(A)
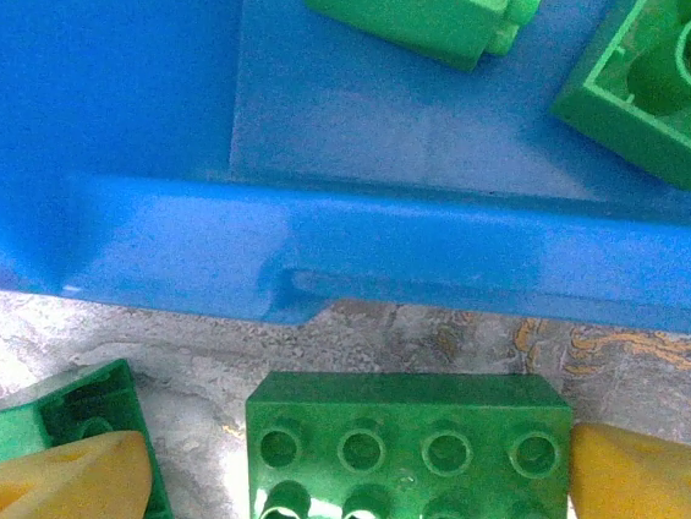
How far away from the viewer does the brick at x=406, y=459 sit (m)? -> 0.092 metres.
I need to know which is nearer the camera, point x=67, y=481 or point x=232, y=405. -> Point x=67, y=481.
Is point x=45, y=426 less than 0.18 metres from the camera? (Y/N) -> Y.
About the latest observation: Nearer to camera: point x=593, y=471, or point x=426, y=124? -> Point x=593, y=471.
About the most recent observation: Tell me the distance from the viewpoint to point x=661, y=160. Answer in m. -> 0.088 metres.
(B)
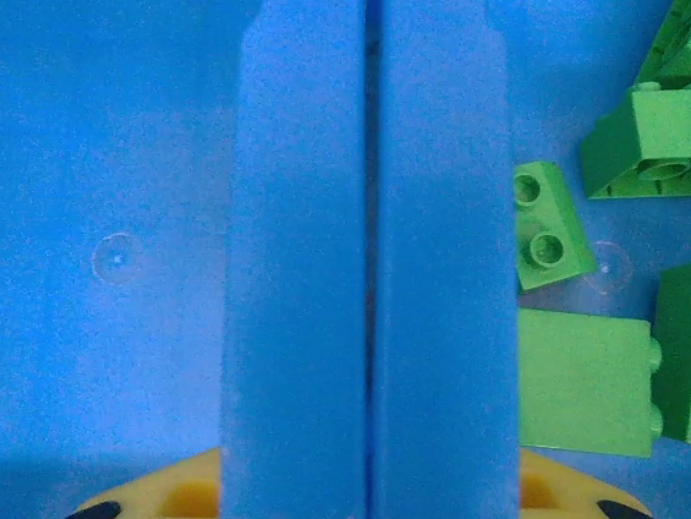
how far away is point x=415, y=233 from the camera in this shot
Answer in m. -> 0.047 metres.
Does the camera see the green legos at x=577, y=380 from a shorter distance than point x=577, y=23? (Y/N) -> Y.
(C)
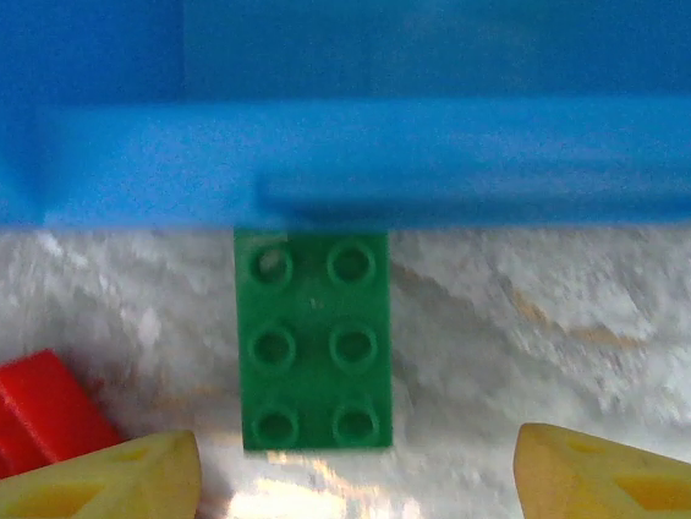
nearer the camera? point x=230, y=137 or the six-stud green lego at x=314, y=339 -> Point x=230, y=137.
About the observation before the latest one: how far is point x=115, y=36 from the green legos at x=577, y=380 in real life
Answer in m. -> 0.174 metres.
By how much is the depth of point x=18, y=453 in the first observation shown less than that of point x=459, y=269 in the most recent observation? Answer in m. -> 0.027 metres.
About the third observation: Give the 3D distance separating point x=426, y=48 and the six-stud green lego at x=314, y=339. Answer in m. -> 0.072 metres.
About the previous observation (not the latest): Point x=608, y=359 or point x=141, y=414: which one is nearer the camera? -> Point x=608, y=359.
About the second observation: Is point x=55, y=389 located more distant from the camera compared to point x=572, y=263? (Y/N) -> Y.
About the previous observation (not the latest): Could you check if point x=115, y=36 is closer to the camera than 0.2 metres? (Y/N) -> Y.
